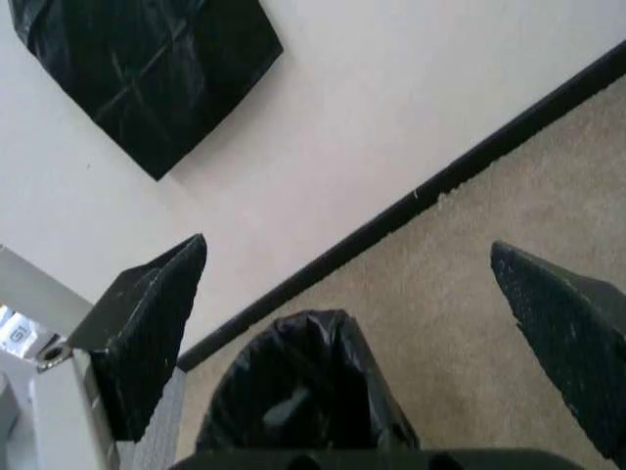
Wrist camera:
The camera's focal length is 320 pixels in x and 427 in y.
Roughly how far is the surface at <316, 138> from the surface at <376, 21> in the actual scene? ~181 millimeters
How far would I have to move to get from the surface at <114, 70> to the surface at <432, 319> in a straight line? They're about 627 millimeters apart.
What's the z-distance of the surface at <432, 319> from the camera? About 606 millimeters.
Work out how far the surface at <257, 403> is from the surface at <561, 70>. 672 millimeters
Let me know the depth of the surface at <114, 70>. 479 millimeters from the camera.
